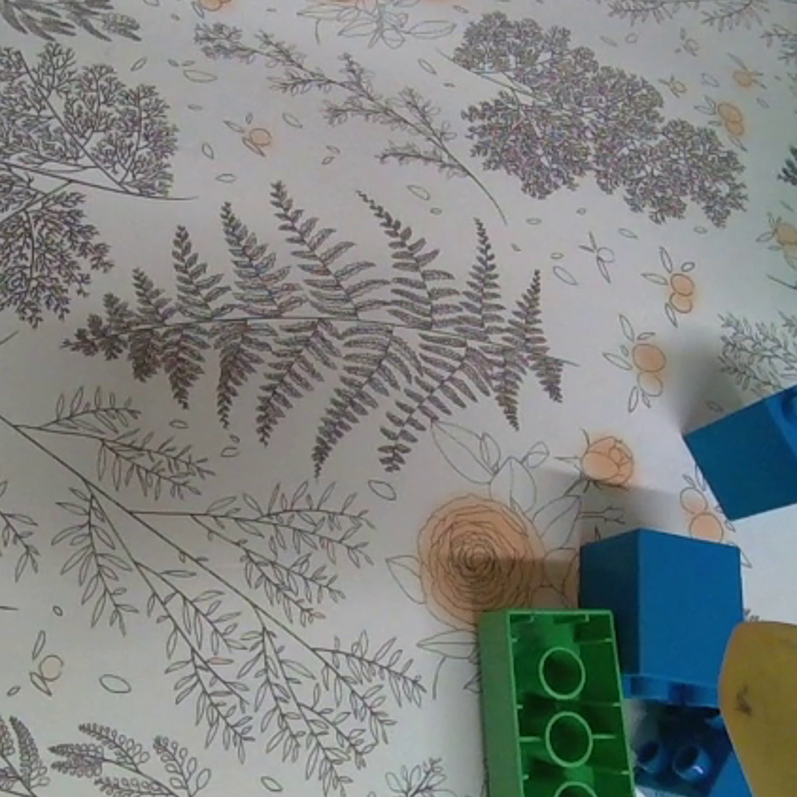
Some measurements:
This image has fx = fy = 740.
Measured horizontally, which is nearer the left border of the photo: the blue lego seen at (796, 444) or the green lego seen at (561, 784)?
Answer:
the green lego
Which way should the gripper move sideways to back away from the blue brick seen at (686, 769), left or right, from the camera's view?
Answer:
left
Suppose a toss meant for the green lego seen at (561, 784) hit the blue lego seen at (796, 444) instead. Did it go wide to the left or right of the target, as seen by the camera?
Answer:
right
